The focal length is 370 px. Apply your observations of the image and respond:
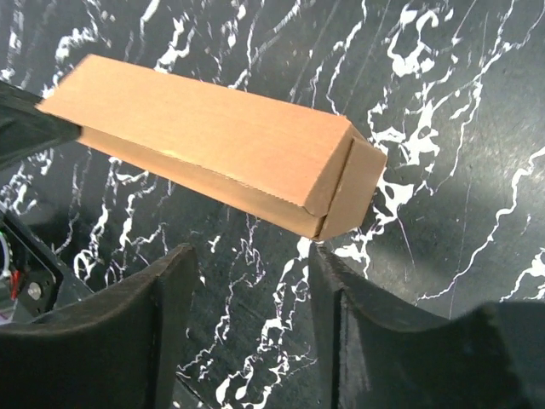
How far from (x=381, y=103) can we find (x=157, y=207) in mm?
210

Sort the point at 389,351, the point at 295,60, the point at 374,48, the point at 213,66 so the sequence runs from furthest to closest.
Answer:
1. the point at 213,66
2. the point at 295,60
3. the point at 374,48
4. the point at 389,351

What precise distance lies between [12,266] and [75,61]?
24.8 centimetres

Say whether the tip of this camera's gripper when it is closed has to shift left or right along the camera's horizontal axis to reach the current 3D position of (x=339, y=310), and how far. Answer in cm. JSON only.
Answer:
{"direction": "right", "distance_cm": 2.4}

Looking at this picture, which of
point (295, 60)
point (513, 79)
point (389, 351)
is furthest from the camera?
point (295, 60)

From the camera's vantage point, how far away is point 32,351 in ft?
0.14

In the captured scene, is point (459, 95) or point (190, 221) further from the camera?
point (190, 221)

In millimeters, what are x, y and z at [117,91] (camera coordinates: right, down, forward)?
(-88, -64, 209)

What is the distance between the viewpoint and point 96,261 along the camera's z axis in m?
0.38

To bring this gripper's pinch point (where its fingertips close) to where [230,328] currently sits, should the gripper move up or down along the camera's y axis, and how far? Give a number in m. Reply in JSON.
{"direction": "down", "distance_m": 0.085}

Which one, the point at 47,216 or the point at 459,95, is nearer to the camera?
the point at 459,95

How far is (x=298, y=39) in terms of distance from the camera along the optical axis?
26.7 centimetres

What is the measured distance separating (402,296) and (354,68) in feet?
0.51

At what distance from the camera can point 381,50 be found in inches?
9.55

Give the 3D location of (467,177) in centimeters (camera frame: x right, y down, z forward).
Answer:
(11.9, -1.6, 22.4)

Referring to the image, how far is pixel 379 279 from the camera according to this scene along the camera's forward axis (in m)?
0.25

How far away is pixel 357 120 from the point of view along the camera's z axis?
0.25m

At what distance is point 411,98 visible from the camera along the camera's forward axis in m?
0.24

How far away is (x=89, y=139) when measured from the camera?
235 mm

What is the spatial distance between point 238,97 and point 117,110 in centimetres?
7.1

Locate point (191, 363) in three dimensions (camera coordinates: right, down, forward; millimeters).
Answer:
(-73, 143, 328)

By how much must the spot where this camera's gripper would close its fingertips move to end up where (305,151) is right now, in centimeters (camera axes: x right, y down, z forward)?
(2.3, -4.2, 0.9)

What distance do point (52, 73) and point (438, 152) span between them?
388 mm

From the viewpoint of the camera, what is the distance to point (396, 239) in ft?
0.80

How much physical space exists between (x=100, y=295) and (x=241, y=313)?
22.2 cm

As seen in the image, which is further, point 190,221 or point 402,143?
point 190,221

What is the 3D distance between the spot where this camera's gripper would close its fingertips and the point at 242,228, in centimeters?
14.8
